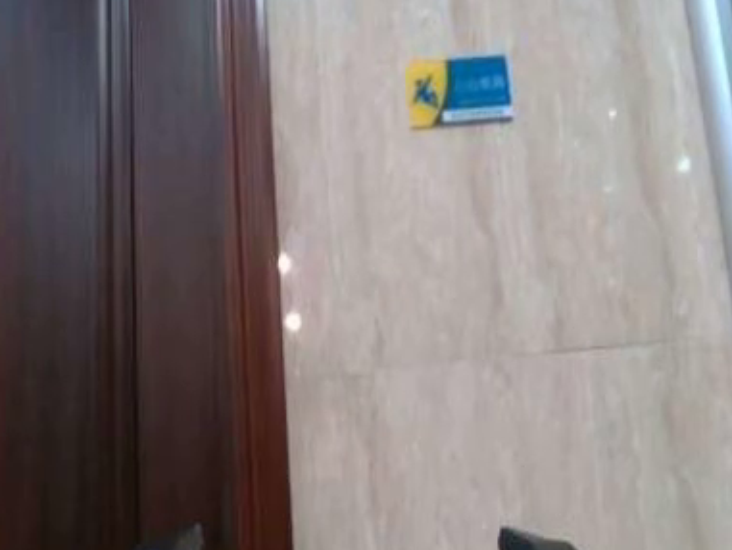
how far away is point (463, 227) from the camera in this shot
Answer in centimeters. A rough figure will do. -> The distance from the camera to point (463, 227) is 71 centimeters.
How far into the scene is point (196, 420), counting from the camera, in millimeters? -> From the viewpoint of this photo, point (196, 420) is 725 millimeters away.
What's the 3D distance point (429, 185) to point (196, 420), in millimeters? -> The estimated distance from point (196, 420) to point (429, 185) is 339 millimeters.
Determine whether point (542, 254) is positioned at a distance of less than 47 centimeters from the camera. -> nope
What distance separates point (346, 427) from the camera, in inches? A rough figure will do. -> The camera sees point (346, 427) at a depth of 25 inches.
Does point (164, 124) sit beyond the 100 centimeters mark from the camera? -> nope
